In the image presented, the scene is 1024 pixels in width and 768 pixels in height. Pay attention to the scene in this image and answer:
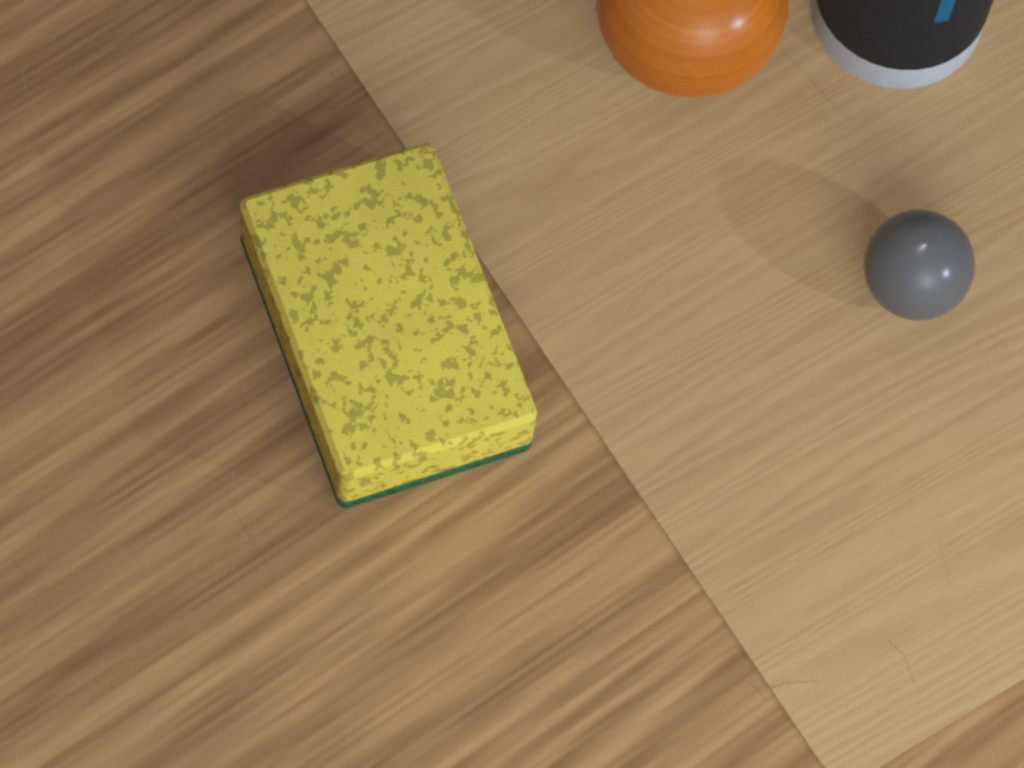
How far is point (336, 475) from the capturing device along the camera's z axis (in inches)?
53.89

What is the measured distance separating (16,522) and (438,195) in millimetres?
182

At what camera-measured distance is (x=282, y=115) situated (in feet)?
4.74

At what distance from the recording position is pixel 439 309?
1.38 m

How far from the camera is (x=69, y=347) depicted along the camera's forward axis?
1.41 metres

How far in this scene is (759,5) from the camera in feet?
4.62

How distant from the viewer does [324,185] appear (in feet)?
4.59

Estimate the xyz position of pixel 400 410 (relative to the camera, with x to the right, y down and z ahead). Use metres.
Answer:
(-0.037, 0.009, 1.370)

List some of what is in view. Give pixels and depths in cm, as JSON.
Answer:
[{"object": "ball", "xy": [919, 265], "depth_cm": 139.5}]

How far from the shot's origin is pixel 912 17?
1.41m

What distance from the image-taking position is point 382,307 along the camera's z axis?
1383 mm

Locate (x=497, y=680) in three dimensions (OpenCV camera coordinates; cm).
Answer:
(-0.5, 10.0, 137.1)

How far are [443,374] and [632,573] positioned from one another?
0.09 metres

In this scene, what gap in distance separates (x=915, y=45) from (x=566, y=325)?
0.516ft

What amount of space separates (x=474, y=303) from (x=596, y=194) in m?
0.08
